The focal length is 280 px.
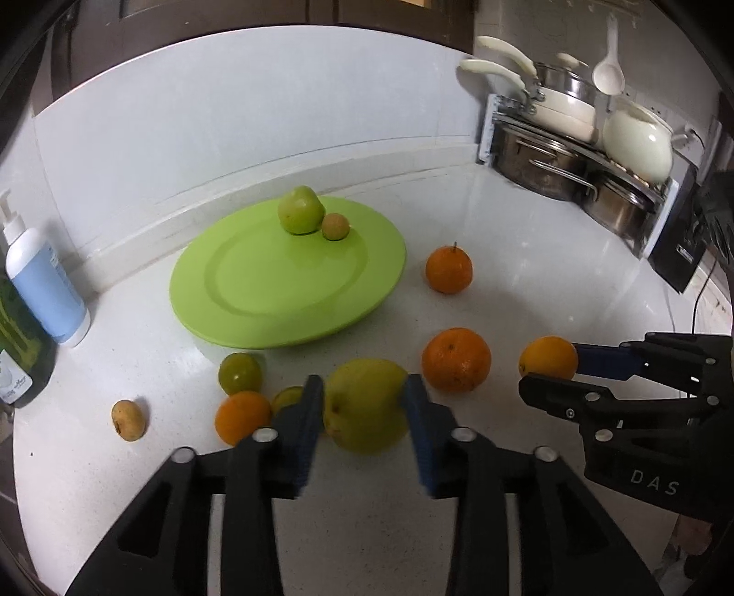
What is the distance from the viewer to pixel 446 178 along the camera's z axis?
439 millimetres

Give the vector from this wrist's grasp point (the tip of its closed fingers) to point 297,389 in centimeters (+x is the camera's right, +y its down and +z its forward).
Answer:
(-3.6, 0.8, 1.9)

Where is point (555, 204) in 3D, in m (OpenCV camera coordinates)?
(0.363, -0.203, 0.416)

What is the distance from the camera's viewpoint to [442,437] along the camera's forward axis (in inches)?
2.95

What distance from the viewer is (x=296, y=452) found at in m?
0.070

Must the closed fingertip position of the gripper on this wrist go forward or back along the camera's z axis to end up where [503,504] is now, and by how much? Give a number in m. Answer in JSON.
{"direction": "back", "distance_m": 0.084}

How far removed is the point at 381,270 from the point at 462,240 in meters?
0.127

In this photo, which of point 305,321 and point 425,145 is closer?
point 305,321

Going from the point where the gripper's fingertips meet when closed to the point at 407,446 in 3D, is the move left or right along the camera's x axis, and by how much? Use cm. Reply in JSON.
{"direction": "right", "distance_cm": 2.5}

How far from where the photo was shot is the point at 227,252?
26.4cm

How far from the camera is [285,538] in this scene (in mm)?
109

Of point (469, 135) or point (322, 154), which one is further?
point (469, 135)

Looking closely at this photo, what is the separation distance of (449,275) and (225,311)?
0.588 ft

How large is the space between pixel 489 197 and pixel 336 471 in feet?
1.419

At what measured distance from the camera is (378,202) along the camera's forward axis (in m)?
0.353

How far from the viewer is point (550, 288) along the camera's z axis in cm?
24.7

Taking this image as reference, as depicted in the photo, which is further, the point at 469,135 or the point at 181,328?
the point at 469,135

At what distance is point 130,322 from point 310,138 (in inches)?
12.24

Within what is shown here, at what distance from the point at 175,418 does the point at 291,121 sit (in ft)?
1.126

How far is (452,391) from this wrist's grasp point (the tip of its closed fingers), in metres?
0.062

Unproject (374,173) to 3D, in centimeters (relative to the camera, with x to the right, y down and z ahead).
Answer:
(1.7, -21.5, 40.0)

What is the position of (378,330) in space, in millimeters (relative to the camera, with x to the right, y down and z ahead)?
(11, 14, 208)

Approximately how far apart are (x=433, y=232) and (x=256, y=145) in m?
0.240

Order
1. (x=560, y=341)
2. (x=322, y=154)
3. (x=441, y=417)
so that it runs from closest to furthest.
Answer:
(x=441, y=417) < (x=560, y=341) < (x=322, y=154)

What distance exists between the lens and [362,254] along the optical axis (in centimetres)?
25.6

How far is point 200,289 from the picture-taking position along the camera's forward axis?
0.711ft

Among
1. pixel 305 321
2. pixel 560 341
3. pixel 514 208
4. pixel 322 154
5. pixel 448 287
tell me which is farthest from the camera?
pixel 514 208
